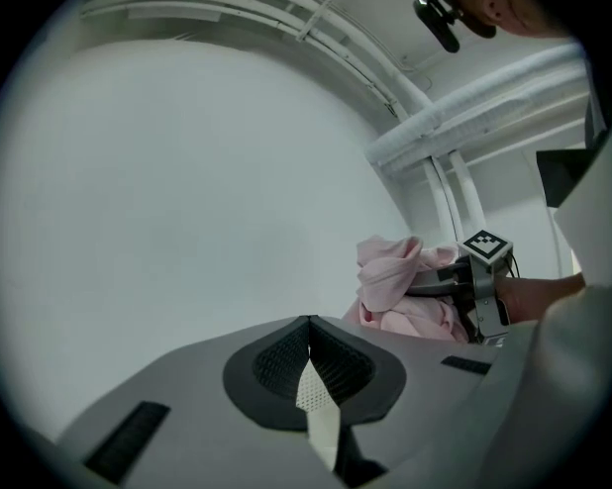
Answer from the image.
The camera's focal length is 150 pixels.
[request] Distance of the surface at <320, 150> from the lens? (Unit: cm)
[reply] The camera is 64 centimetres from the surface at <320, 150>.
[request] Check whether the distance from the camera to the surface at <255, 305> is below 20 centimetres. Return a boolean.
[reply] False
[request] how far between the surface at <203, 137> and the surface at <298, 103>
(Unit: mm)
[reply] It comes to 584 millimetres.
